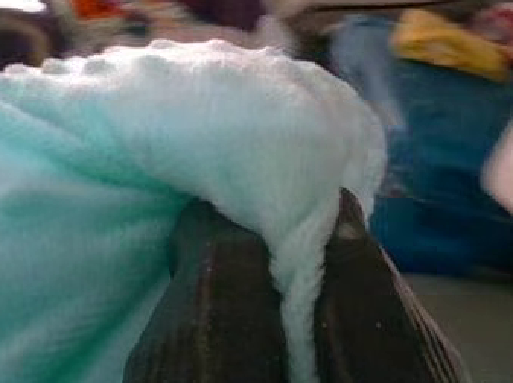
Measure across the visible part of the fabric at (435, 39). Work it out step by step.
Real size ≈ 17.9 cm
Edge pixels: (397, 30), (505, 56)
Size in the image = √((505 − 397)² + (56 − 30)²) = 111 px
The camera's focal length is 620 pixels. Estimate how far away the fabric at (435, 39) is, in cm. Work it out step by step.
Depth = focal length × real size / size in the image = 620 × 17.9 / 111 = 100.0 cm
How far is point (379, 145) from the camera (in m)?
0.113
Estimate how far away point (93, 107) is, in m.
0.106
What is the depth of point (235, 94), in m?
0.091
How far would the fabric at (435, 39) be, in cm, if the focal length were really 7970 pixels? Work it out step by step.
Depth = focal length × real size / size in the image = 7970 × 17.9 / 111 = 1285.3 cm
